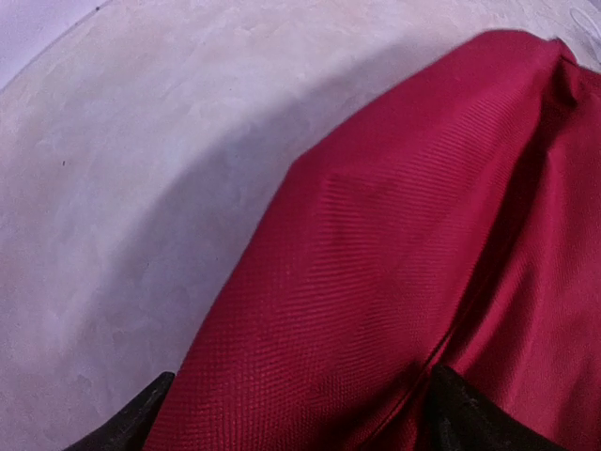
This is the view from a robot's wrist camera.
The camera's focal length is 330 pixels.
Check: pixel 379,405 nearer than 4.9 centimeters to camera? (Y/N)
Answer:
N
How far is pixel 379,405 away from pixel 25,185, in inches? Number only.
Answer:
6.7
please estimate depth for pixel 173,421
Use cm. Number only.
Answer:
6.4
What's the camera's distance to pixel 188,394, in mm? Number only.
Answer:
67
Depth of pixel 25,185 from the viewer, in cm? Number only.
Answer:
11.5
